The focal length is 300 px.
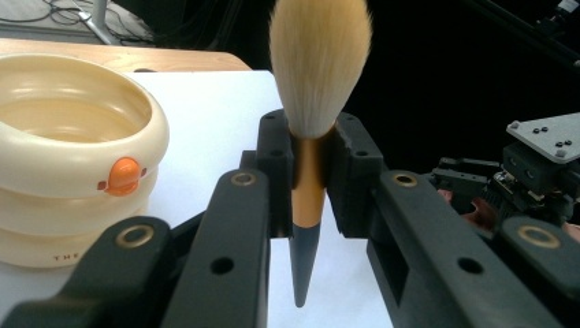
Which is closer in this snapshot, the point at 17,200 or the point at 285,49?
the point at 285,49

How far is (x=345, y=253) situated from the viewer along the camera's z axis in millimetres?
324

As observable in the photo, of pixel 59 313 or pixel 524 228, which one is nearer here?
pixel 59 313

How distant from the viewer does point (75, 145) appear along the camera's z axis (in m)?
0.14

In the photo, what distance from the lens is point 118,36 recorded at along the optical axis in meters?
1.71

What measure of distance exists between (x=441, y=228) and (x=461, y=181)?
0.27 m

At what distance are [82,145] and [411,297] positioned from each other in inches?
5.80

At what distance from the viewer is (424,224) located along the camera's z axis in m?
0.06

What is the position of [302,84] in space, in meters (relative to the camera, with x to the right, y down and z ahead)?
(0.004, -0.023, 0.085)

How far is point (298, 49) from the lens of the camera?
78 millimetres

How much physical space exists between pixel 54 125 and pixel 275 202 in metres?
0.20

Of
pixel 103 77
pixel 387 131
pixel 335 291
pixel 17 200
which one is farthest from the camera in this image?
pixel 387 131

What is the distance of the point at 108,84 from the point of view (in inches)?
7.70

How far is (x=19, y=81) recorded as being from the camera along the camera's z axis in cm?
16.8

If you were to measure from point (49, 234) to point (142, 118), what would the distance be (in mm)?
88

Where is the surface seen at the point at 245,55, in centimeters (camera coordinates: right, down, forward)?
(-22.1, -55.6, 151.8)

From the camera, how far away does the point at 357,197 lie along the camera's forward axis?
8.9 centimetres

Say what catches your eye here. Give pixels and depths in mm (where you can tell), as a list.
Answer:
- cream ringed bowl [70,137]
- brush [315,75]: 82 mm
